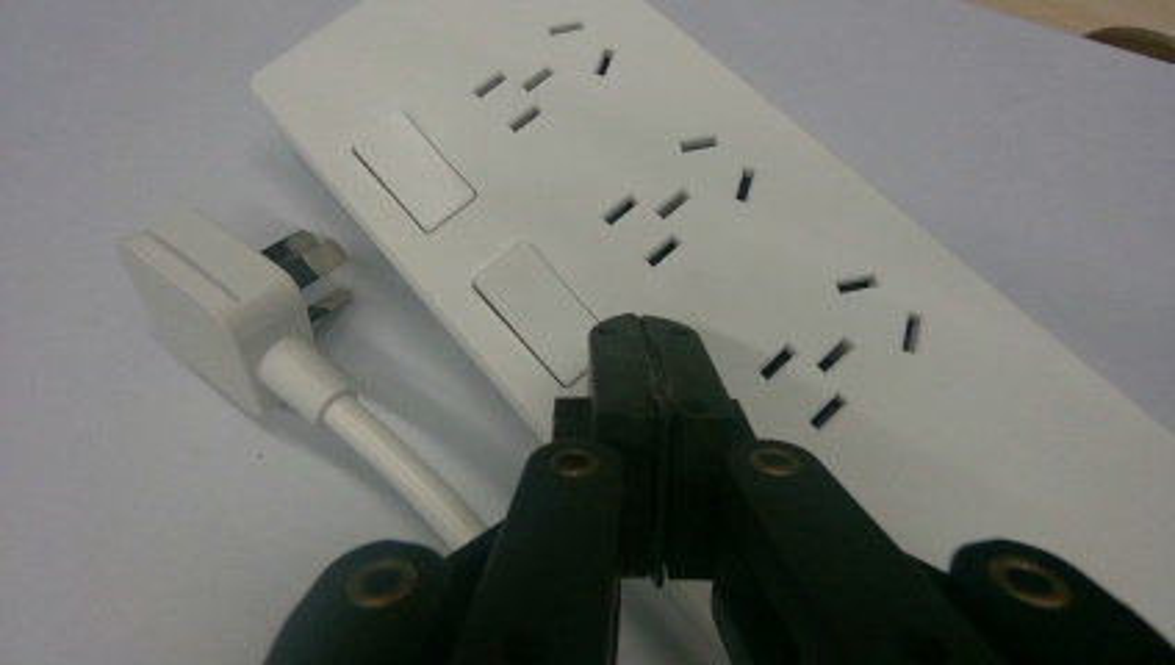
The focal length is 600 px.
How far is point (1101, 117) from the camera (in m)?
0.154
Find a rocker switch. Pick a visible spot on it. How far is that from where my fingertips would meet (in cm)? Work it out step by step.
Where the fingertips would meet: pixel (634, 367), depth ≈ 11.2 cm
Rocker switch: pixel (533, 308), depth ≈ 11.9 cm
Ahead = object depth − fingertip depth = 11.9 − 11.2 = 0.7 cm
Right of the fingertips ≈ -1.9 cm
Down from the fingertips ≈ -1.1 cm
Straight-line distance = √(ahead² + right² + down²) = √(0.7² + (-1.9)² + (-1.1)²) = 2.3 cm
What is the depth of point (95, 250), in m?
0.157
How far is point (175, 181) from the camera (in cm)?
16.2
